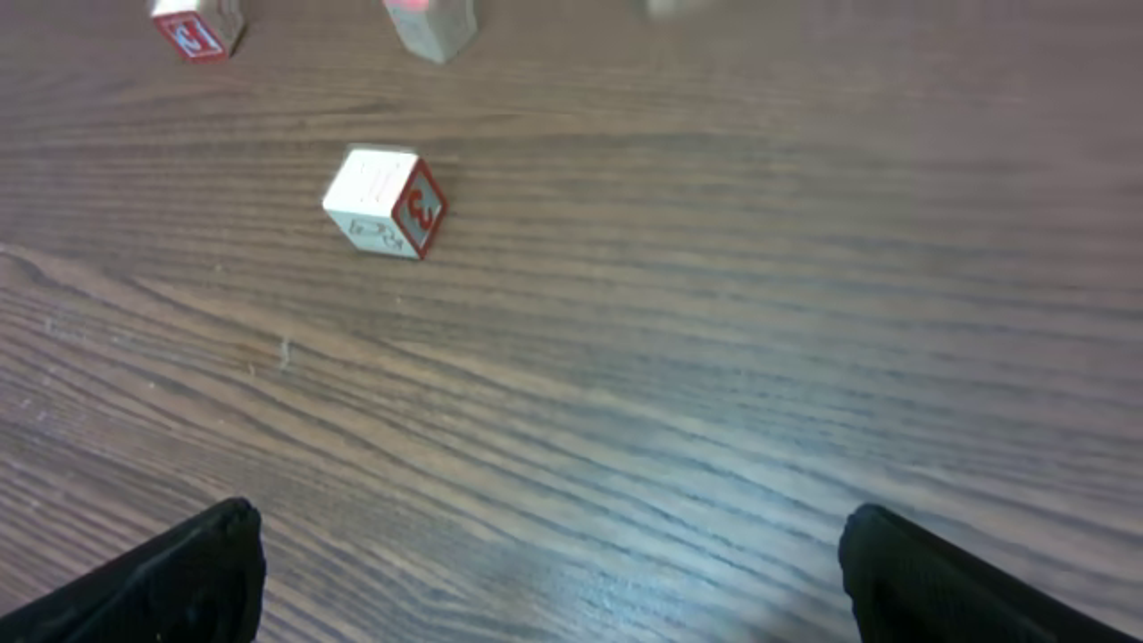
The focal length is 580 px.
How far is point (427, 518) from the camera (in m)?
0.182
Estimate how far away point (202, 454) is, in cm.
20.9
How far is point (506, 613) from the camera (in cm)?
16.5
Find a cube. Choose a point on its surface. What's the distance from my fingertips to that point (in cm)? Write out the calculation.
Where the fingertips would meet: at (565, 531), depth ≈ 9.5 cm
Cube: at (386, 204), depth ≈ 21.1 cm
Ahead = object depth − fingertip depth = 21.1 − 9.5 = 11.6 cm
Right of the fingertips ≈ -6.5 cm
Down from the fingertips ≈ -7.6 cm
Straight-line distance = √(ahead² + right² + down²) = √(11.6² + (-6.5)² + (-7.6)²) = 15.3 cm
